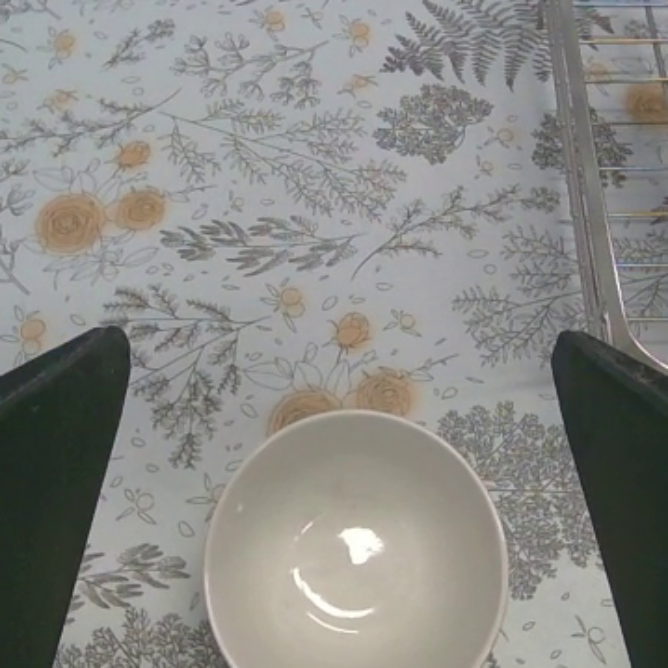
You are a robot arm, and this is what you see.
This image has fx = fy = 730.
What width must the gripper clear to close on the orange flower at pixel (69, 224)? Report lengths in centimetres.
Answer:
3.9 cm
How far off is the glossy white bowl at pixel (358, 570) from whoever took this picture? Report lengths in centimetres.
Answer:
33.2 cm
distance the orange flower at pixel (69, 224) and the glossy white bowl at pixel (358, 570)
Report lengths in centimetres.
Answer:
24.6 cm
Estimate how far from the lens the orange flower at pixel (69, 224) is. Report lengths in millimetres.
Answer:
417 mm
